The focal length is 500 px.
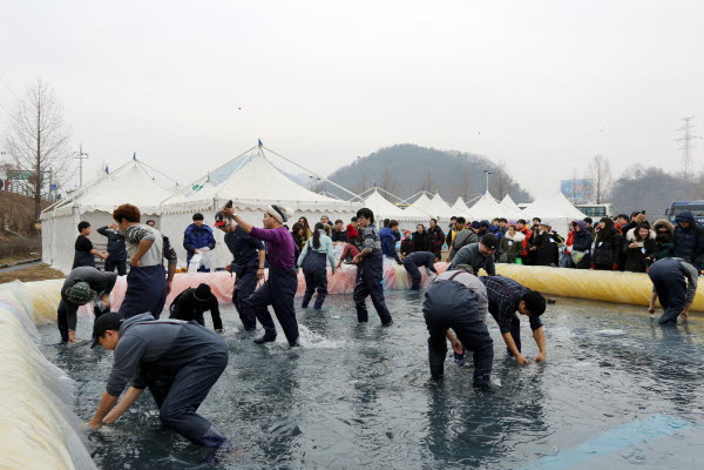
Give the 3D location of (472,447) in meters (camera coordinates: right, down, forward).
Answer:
(0.92, 1.63, 3.85)

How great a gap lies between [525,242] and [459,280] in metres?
10.3

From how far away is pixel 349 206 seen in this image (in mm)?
17719

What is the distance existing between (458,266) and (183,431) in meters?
3.47

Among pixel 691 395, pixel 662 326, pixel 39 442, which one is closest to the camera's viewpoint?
pixel 39 442

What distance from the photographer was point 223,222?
589 cm

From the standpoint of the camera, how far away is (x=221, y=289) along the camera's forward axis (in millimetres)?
10805

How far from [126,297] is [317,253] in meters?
4.67

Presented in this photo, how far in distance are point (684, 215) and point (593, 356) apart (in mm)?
4419

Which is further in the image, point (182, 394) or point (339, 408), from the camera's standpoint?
point (339, 408)

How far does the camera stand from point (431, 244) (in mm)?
16141

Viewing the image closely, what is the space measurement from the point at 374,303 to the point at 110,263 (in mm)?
5667

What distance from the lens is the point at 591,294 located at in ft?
36.8

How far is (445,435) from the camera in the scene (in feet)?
13.3

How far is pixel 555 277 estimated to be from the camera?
12.0m

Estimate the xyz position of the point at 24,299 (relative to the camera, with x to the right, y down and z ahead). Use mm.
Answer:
(-5249, 1023, 8031)

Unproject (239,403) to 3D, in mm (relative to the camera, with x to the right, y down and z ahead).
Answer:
(-1059, 1591, 4742)

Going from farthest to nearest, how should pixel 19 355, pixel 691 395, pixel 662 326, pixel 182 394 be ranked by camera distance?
pixel 662 326
pixel 691 395
pixel 19 355
pixel 182 394

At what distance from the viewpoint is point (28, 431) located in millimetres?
2553

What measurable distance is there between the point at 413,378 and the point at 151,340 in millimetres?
3034

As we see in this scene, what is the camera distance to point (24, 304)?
7.68m

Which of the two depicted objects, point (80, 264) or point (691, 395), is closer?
point (691, 395)

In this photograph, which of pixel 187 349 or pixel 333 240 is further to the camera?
pixel 333 240
